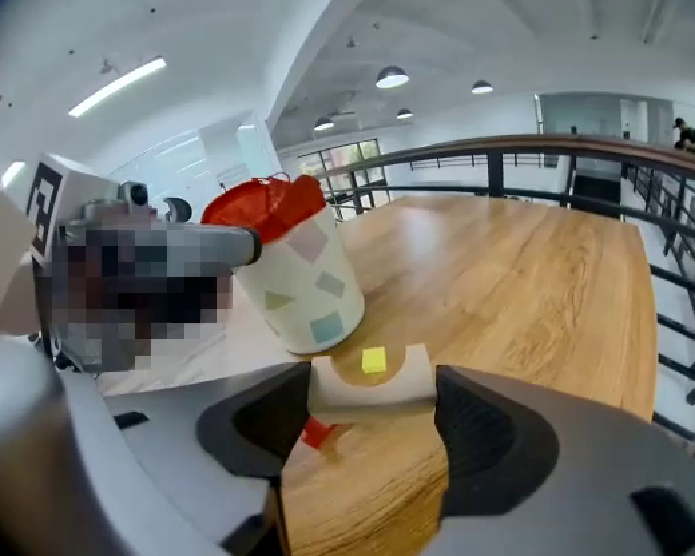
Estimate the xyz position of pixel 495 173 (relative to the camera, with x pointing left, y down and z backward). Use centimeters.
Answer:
(-64.3, -46.4, -68.5)

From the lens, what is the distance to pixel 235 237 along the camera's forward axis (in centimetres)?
11.9

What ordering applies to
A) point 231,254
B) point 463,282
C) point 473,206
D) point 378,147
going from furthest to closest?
point 378,147 > point 473,206 > point 463,282 > point 231,254

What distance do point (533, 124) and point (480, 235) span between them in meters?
6.826

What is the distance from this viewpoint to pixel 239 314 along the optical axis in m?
0.497

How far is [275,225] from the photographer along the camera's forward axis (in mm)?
205

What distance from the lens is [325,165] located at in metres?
6.511

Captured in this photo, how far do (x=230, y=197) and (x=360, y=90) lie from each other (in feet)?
23.076

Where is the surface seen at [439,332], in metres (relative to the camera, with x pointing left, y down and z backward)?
(-0.134, 0.082, -0.276)

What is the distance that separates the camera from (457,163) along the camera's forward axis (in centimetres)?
597.8

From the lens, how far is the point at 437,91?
472.1 cm

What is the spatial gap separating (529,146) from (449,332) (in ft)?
2.686

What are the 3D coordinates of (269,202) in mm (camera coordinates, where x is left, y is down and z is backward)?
(137, -129, -329)

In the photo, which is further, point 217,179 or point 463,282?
point 217,179

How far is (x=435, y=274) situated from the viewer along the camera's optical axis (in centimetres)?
39.2

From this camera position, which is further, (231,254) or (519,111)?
(519,111)

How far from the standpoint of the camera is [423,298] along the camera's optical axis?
346mm

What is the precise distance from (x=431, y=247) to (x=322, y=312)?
1.125 ft

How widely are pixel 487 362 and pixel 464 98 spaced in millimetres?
7758

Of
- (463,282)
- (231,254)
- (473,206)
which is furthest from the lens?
(473,206)

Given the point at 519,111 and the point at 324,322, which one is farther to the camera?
the point at 519,111

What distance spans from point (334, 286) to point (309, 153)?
724.8 centimetres

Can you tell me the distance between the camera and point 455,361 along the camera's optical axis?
0.229m
